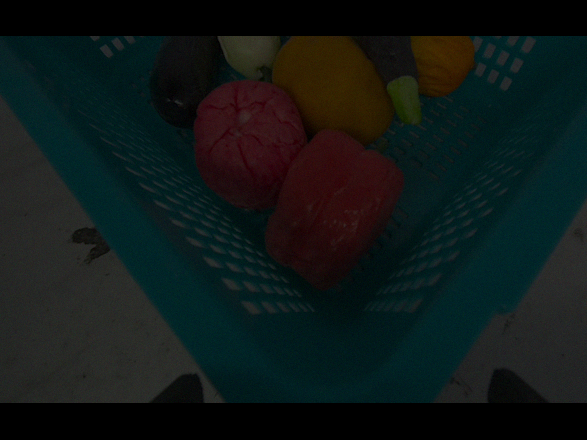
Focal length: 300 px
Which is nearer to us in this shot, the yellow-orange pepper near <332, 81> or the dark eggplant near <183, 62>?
the yellow-orange pepper

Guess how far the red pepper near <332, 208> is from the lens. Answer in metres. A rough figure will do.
0.14 m

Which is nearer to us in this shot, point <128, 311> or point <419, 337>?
point <419, 337>

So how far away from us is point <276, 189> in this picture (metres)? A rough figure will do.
0.17 m

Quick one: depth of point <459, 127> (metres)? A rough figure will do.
0.21 m

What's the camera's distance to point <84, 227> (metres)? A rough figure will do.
0.24 m

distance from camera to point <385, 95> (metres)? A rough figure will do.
0.18 m

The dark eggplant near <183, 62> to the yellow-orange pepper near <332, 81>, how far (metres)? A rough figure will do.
0.12 m

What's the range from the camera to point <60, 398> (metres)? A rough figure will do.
0.20 m

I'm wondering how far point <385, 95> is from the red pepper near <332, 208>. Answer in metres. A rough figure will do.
0.09 m

